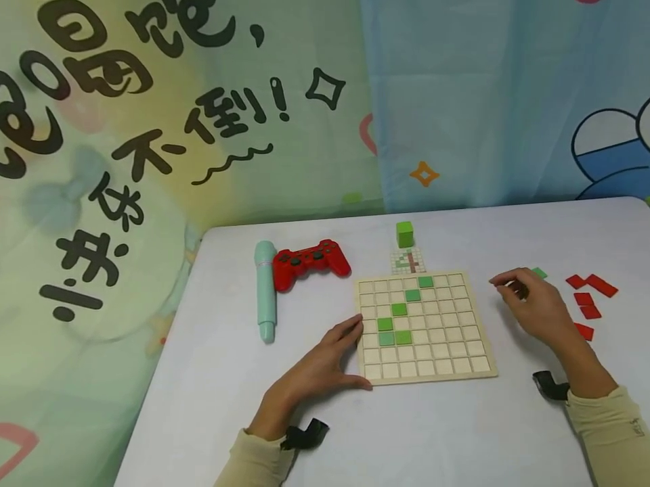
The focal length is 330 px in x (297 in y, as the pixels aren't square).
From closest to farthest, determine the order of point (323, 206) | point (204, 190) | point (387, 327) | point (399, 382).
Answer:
1. point (399, 382)
2. point (387, 327)
3. point (204, 190)
4. point (323, 206)

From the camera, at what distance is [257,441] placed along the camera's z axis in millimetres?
446

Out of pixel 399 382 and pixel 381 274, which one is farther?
pixel 381 274

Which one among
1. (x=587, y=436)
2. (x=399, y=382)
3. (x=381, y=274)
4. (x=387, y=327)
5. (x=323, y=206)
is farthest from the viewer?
(x=323, y=206)

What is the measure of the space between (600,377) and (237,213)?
2.484 ft

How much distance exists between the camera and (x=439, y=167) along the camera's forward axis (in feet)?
2.21

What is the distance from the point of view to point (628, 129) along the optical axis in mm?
561

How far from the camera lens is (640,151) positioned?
1.899ft

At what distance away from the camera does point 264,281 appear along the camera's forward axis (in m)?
0.67

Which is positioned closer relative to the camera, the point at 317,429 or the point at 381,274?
the point at 317,429

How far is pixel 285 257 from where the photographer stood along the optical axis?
681 millimetres

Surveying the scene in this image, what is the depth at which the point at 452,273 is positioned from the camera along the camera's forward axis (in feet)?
2.06

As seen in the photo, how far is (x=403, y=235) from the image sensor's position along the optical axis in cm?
66.4

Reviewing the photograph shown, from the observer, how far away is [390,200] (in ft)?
2.51

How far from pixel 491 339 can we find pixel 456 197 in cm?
36.2

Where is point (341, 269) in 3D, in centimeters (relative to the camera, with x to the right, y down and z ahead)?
(3.4, 5.8, 66.8)

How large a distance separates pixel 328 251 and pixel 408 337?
23.5cm

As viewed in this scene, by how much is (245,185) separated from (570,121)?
2.177 feet

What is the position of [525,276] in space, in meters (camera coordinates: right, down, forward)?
(0.306, 0.055, 0.483)

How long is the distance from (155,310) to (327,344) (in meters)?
0.34

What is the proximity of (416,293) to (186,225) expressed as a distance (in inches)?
20.04

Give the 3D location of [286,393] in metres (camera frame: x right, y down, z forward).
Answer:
(-0.054, 0.236, 0.479)
